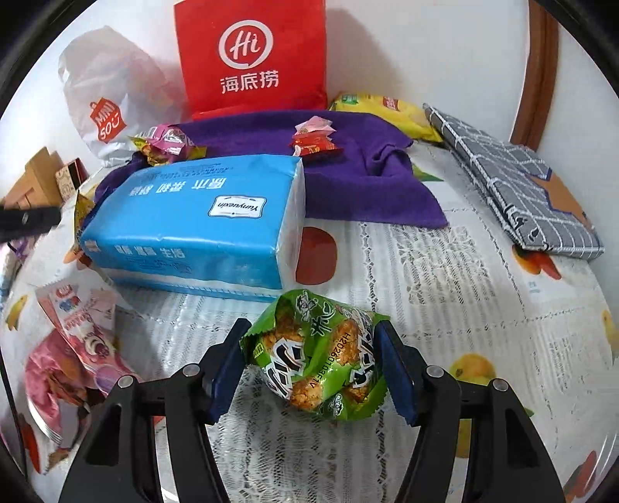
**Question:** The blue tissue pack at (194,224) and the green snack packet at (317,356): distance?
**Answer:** Somewhere around 0.083 m.

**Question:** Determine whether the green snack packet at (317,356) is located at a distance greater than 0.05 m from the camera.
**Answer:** Yes.

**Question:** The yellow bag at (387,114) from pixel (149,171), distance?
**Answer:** Straight line: 0.335 m.

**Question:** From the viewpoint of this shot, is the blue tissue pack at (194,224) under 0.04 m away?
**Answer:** No.

